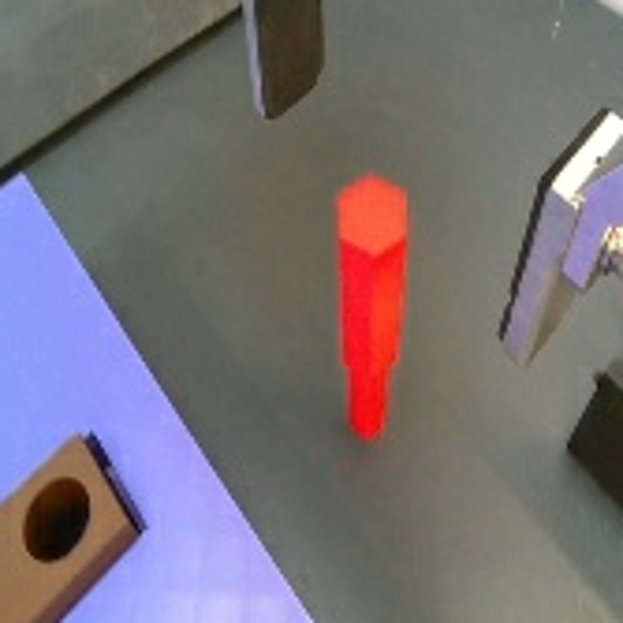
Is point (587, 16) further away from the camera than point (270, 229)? yes
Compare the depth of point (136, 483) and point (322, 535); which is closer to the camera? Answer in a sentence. Between point (136, 483) and point (322, 535), the lens is nearest to point (136, 483).
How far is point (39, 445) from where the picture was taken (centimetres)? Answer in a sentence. Seen from the camera, point (39, 445) lies at a depth of 19.7cm.
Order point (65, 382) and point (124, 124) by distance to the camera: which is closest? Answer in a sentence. Looking at point (65, 382) and point (124, 124), what sits nearer the lens is point (65, 382).
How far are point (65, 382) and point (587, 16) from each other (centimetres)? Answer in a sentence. The estimated distance from point (587, 16) to point (65, 382) is 34.1cm.
